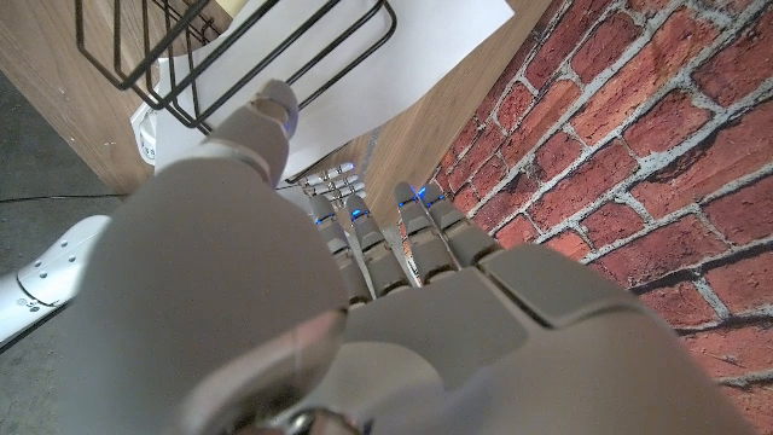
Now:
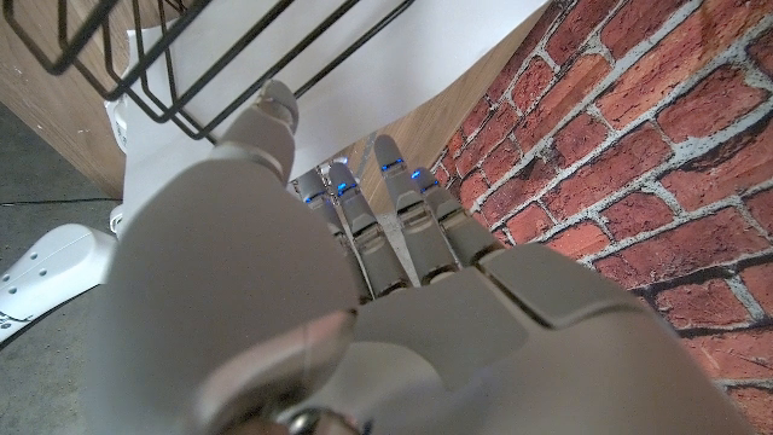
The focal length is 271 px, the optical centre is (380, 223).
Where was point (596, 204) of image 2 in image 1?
[575, 214]
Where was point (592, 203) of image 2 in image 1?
[572, 213]
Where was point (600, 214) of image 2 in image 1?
[580, 223]
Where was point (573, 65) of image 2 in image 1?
[549, 89]
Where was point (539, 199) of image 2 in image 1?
[525, 211]
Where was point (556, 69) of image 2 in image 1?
[534, 93]
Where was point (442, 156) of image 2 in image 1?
[436, 173]
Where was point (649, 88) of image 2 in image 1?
[614, 109]
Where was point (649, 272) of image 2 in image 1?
[626, 277]
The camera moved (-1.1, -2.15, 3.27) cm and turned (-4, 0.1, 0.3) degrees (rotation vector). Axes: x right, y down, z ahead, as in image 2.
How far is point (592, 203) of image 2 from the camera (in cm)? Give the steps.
In image 1: (572, 213)
Lens distortion: small
Without the rotation = (572, 213) rotated by (4, -0.1, -0.3) degrees = (572, 193)
Parallax in x = 572 - 592 = -20 px
Pixels from centre = 572 - 380 = 192 px
Depth = (focal length × move right - pixels from centre × move ahead) / parallax = (271 × (-1.1) - 192 × 3.27) / (-20) = (-298.1 - 627.84) / (-20) = -925.94 / (-20) = 46.3 cm
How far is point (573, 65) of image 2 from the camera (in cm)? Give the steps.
In image 1: (549, 89)
Lens distortion: small, but non-square pixels can throw off triangulation
Depth ≈ 45.4 cm
